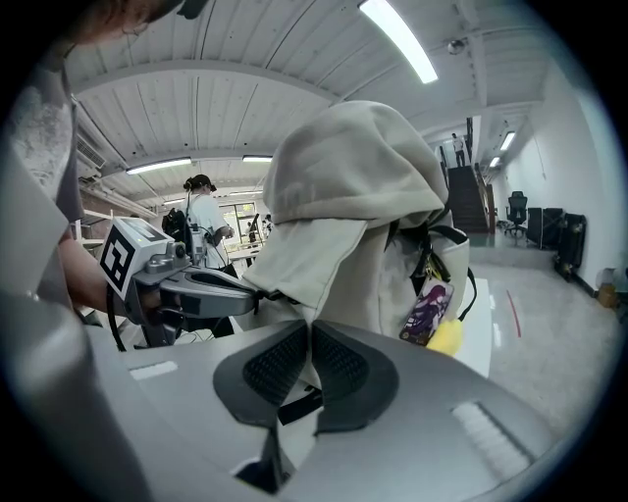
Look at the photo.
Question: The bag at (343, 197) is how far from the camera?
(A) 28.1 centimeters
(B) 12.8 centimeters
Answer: (B)

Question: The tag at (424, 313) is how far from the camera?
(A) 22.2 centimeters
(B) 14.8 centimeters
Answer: (B)

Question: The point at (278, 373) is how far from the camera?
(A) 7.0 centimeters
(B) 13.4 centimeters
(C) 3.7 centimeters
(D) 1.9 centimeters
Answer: (A)

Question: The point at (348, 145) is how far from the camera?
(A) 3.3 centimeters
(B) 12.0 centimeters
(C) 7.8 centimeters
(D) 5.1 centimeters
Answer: (B)

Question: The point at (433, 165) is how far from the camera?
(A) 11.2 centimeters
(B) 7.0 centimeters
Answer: (A)

